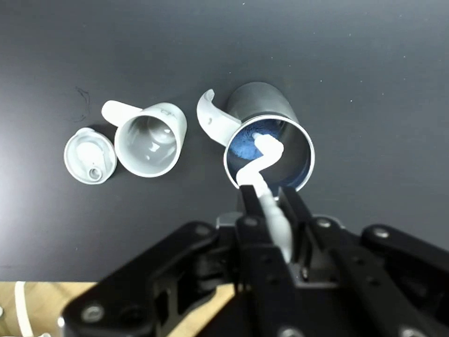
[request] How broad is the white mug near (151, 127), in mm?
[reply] 88
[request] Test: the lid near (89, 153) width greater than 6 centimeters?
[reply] Yes.
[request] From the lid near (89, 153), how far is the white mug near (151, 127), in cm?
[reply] 11.6
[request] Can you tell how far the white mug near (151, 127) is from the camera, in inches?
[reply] 21.7
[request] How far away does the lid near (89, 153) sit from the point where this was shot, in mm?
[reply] 571
